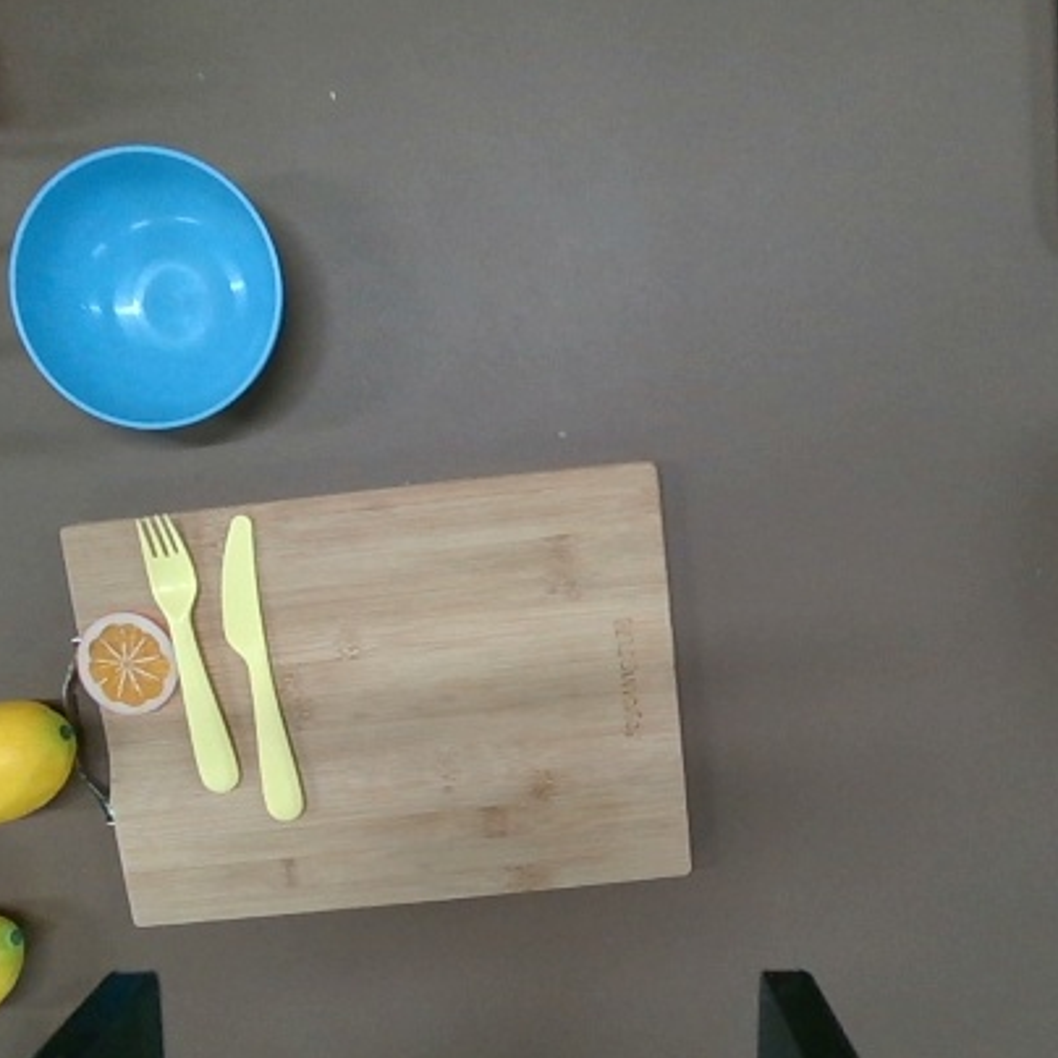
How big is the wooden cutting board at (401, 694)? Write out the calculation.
Actual size ≈ 32.4 cm
Endpoints: (106, 724), (674, 668)
Apparent size = √((674 - 106)² + (724 - 668)²) = 571 px
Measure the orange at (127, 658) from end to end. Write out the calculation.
Actual size ≈ 5.7 cm
Endpoints: (127, 614), (127, 713)
Apparent size = 713 - 614 = 99 px
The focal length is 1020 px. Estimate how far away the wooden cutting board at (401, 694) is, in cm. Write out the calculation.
Depth = focal length × actual size / apparent size = 1020 × 32.4 / 571 = 57.9 cm
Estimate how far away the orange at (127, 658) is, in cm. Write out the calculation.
Depth = focal length × actual size / apparent size = 1020 × 5.7 / 99 = 58.7 cm
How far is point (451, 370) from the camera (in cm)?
55.6
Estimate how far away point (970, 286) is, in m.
0.545
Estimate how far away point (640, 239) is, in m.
0.543
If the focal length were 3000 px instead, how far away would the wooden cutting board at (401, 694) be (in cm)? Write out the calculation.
Depth = focal length × actual size / apparent size = 3000 × 32.4 / 571 = 170.2 cm
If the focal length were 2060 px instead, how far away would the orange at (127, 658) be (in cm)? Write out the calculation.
Depth = focal length × actual size / apparent size = 2060 × 5.7 / 99 = 118.6 cm
